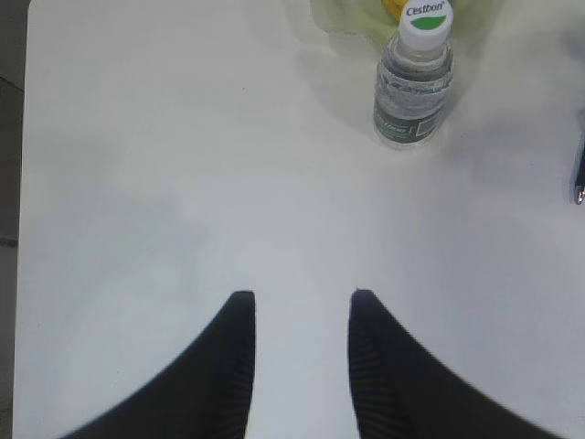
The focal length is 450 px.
To centre the bottle near column 415, row 66 by trimming the frame, which side should I trim, right or left? -> left
Would a rightward sideways sweep of the gripper, in the camera's view, be the direction that could clip the bottle near column 415, row 66? -> yes
